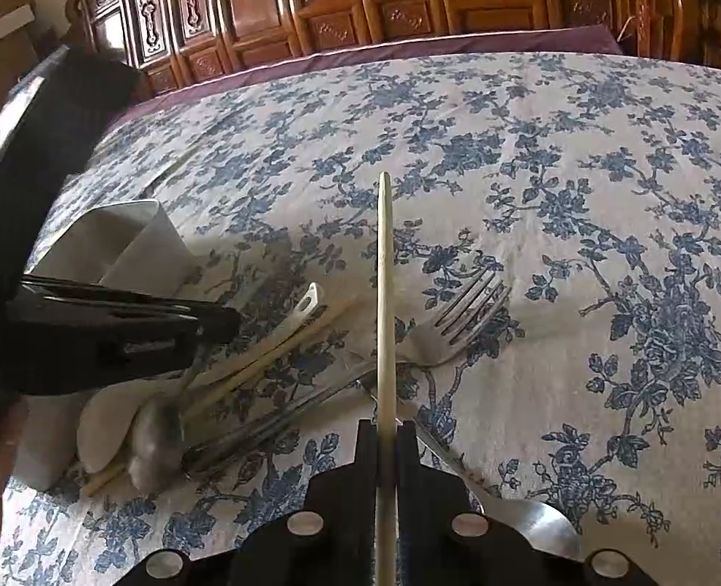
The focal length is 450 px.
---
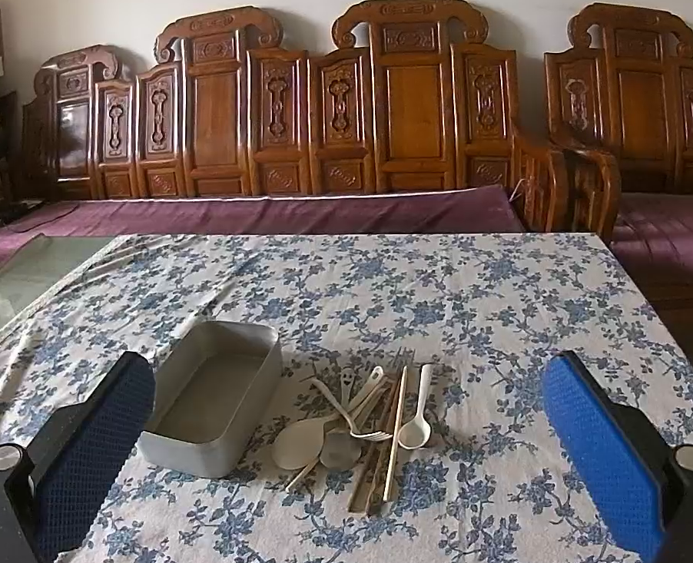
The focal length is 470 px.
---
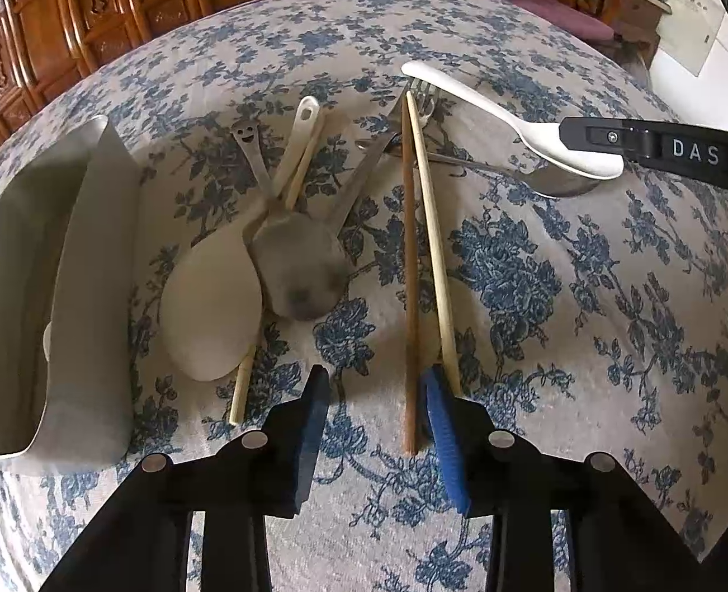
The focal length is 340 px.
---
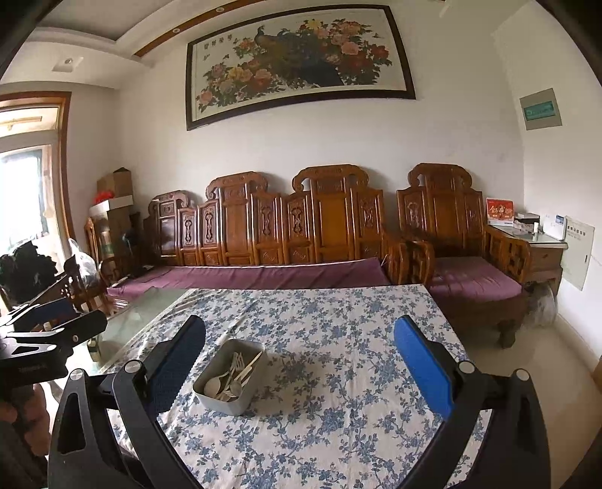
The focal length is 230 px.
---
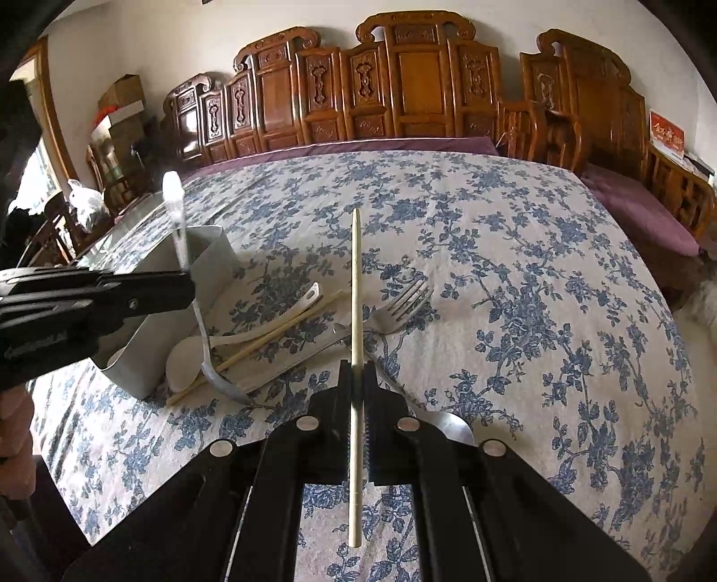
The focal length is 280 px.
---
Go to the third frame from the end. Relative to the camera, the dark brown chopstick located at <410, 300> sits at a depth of 14.3 centimeters.
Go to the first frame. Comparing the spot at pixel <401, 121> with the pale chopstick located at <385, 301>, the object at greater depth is the spot at pixel <401, 121>.
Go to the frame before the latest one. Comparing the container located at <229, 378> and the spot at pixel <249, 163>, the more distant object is the spot at pixel <249, 163>.
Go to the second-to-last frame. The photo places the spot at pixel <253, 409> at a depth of 41.8 centimeters.
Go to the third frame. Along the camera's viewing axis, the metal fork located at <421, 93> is 21.5 centimeters out.
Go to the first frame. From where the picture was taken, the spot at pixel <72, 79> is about 9.9 centimeters away.
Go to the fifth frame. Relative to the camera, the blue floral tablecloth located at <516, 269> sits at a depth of 24.6 centimeters.
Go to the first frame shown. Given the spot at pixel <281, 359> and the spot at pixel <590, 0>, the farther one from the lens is the spot at pixel <590, 0>.
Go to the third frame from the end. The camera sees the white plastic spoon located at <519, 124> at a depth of 16.5 centimeters.
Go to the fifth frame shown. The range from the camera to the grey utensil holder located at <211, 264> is 26.2 centimeters.
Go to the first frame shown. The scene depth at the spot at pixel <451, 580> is 6.5 centimeters.
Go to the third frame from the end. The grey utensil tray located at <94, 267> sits 12.5 centimeters from the camera.
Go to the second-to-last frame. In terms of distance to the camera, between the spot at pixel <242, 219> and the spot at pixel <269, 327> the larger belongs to the spot at pixel <242, 219>.
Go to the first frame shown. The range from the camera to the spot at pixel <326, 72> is 59.5 centimeters.
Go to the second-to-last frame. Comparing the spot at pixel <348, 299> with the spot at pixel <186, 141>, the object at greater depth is the spot at pixel <186, 141>.
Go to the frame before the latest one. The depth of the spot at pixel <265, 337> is 67.7 centimeters.
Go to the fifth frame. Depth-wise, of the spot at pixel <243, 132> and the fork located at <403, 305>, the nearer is the fork located at <403, 305>.
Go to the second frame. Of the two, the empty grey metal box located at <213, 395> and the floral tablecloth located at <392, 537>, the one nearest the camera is the floral tablecloth.
